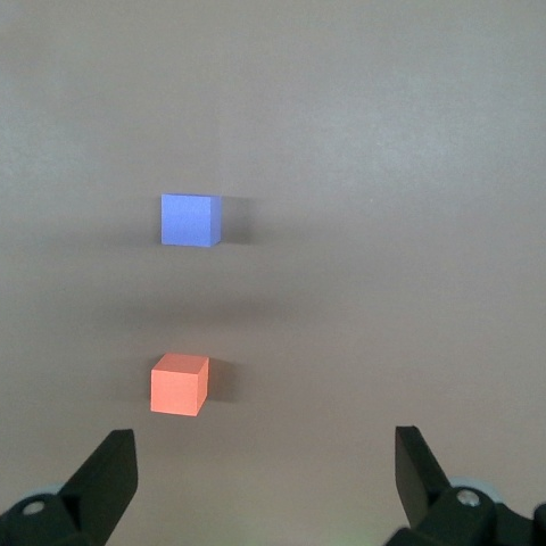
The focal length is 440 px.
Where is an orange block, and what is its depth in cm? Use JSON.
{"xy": [180, 375], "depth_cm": 56.7}
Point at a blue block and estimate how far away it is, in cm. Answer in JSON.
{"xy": [190, 216], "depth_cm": 52.0}
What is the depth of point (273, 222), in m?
0.577
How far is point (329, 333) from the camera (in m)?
0.607
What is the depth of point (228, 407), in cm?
64.0
